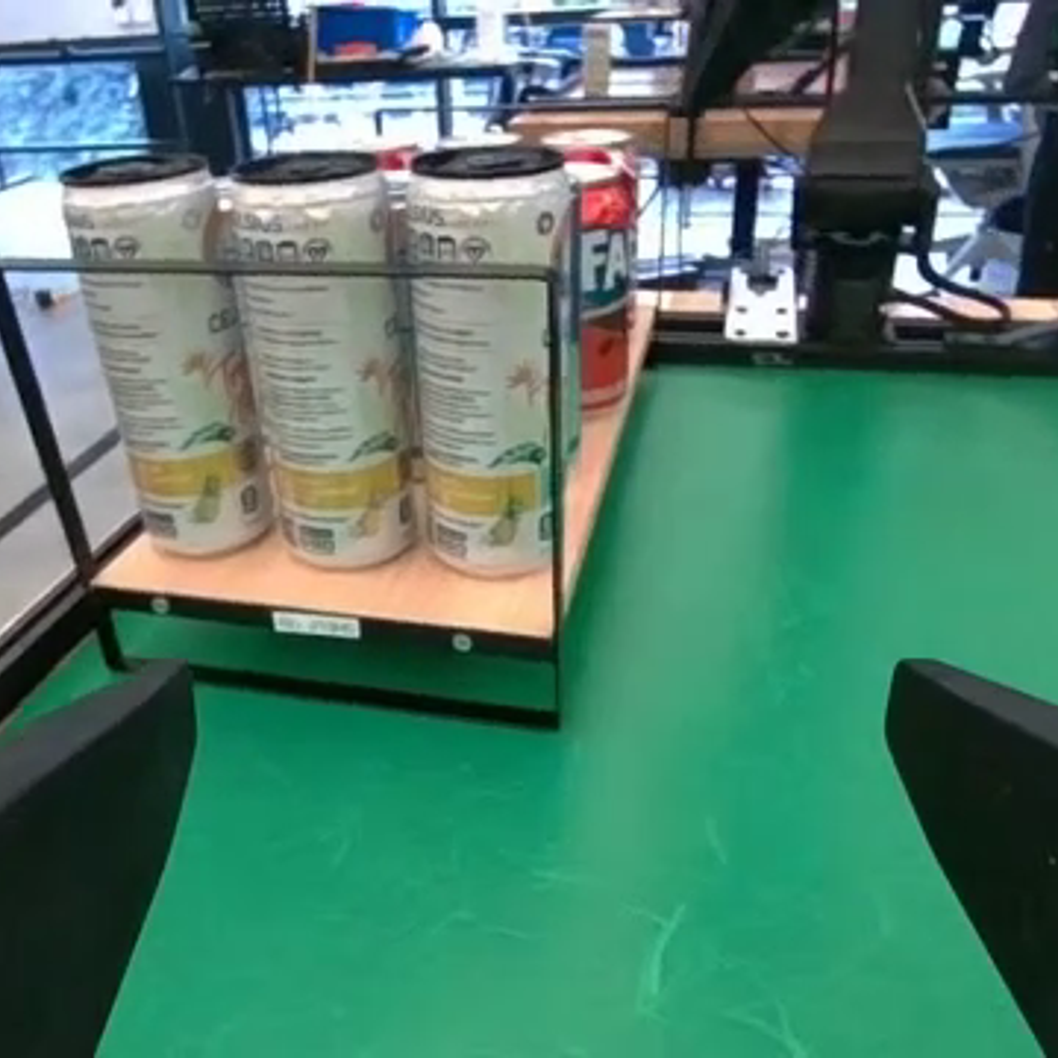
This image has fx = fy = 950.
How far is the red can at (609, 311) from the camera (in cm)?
48.9
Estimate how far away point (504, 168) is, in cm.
32.3
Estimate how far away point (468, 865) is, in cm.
32.1
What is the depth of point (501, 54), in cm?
326.7
